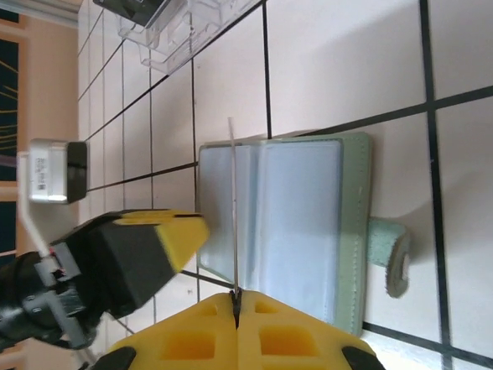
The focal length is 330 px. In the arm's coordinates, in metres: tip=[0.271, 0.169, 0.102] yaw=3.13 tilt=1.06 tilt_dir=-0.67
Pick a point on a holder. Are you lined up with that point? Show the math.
Holder: pixel (352, 228)
Going straight down, the gripper lands at: (406, 276)
Gap right in the image: about -0.022 m
Gap up in the image: about 0.022 m
Image right, in the arm's axes = (cos(yaw), sin(yaw)) = (cos(3.13), sin(3.13)) = (-1.000, 0.012)
Image up, in the arm's axes = (-sin(yaw), cos(yaw)) = (-0.012, -1.000)
Move = gap right * image right + gap up * image up = -0.022 * (-1.000, 0.012) + 0.022 * (-0.012, -1.000) = (0.022, -0.022) m
New position = tip + move = (0.271, 0.169) + (0.022, -0.022) = (0.293, 0.147) m
Distance to move = sqrt(0.022^2 + (-0.022)^2) = 0.031 m
Lined up (within 0.02 m)? 0.031 >= 0.02, so no
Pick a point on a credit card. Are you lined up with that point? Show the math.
Credit card: pixel (233, 203)
Going straight down, the gripper lands at: (406, 276)
Gap right in the image: about -0.108 m
Gap up in the image: about 0.039 m
Image right, in the arm's axes = (cos(yaw), sin(yaw)) = (cos(3.13), sin(3.13)) = (-1.000, 0.012)
Image up, in the arm's axes = (-sin(yaw), cos(yaw)) = (-0.012, -1.000)
Move = gap right * image right + gap up * image up = -0.108 * (-1.000, 0.012) + 0.039 * (-0.012, -1.000) = (0.108, -0.040) m
New position = tip + move = (0.271, 0.169) + (0.108, -0.040) = (0.379, 0.129) m
Distance to move = sqrt(0.108^2 + (-0.040)^2) = 0.115 m
Lined up (within 0.02 m)? 0.115 >= 0.02, so no
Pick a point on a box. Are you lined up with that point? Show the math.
Box: pixel (176, 23)
Going straight down, the gripper lands at: (406, 276)
Gap right in the image: about -0.196 m
Gap up in the image: about 0.218 m
Image right, in the arm's axes = (cos(yaw), sin(yaw)) = (cos(3.13), sin(3.13)) = (-1.000, 0.012)
Image up, in the arm's axes = (-sin(yaw), cos(yaw)) = (-0.012, -1.000)
Move = gap right * image right + gap up * image up = -0.196 * (-1.000, 0.012) + 0.218 * (-0.012, -1.000) = (0.193, -0.220) m
New position = tip + move = (0.271, 0.169) + (0.193, -0.220) = (0.464, -0.051) m
Distance to move = sqrt(0.193^2 + (-0.220)^2) = 0.293 m
Lined up (within 0.02 m)? 0.293 >= 0.02, so no
